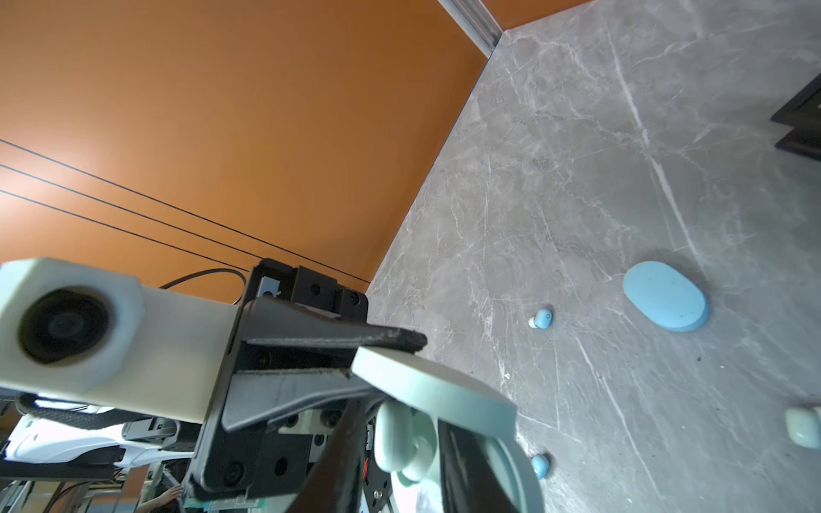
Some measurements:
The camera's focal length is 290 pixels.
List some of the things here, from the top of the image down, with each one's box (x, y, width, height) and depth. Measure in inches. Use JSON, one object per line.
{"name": "black plastic object", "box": [186, 259, 240, 242], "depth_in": 4.6}
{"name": "light blue oval case", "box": [623, 261, 86, 71], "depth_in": 9.2}
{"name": "blue and white earplug", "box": [529, 309, 23, 20], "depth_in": 12.8}
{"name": "pale green plastic object", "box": [351, 347, 193, 166], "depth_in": 2.8}
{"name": "blue and white earplug", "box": [532, 454, 18, 25], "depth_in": 10.9}

